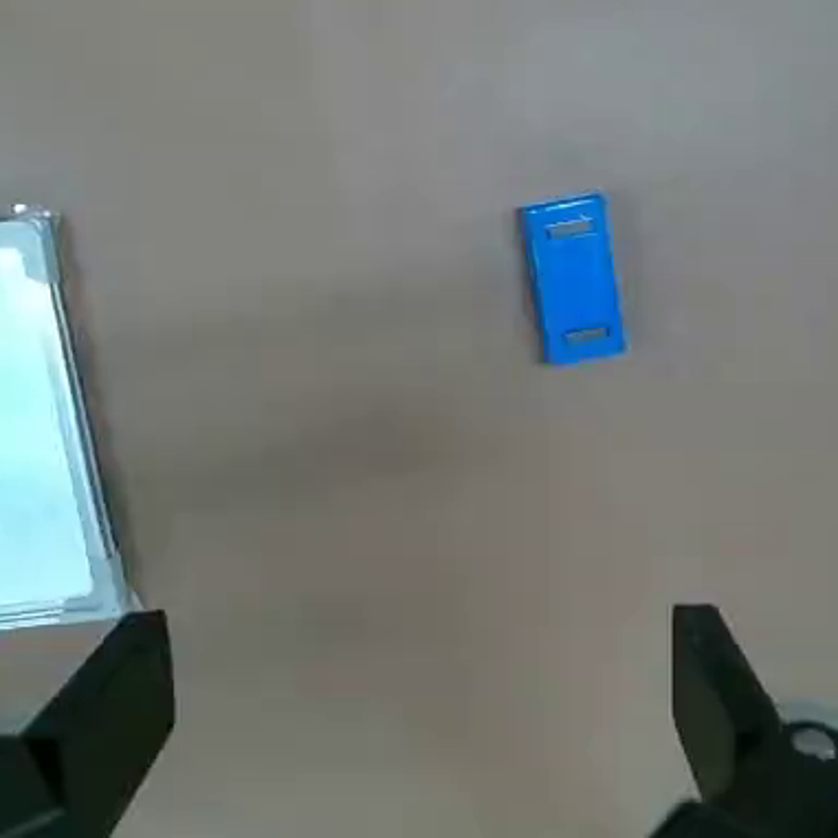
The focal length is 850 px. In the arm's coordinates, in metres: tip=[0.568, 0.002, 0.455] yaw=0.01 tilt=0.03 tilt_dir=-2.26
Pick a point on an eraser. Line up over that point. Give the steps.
Eraser: pixel (570, 278)
Spot straight below the gripper: (477, 304)
Offset right in the image ~ 0.062 m
Offset up in the image ~ 0.021 m
Image right, in the arm's axes = (cos(yaw), sin(yaw)) = (cos(0.01), sin(0.01)) = (1.000, 0.010)
Image up, in the arm's axes = (-sin(yaw), cos(yaw)) = (-0.010, 1.000)
Move = offset right * image right + offset up * image up = 0.062 * (1.000, 0.010) + 0.021 * (-0.010, 1.000) = (0.062, 0.022) m
Target = tip + move = (0.568, 0.002) + (0.062, 0.022) = (0.630, 0.024) m
Distance to move = sqrt(0.062**2 + 0.022**2) = 0.066 m
Already lined up (within 0.02 m)? 0.066 >= 0.02, so no
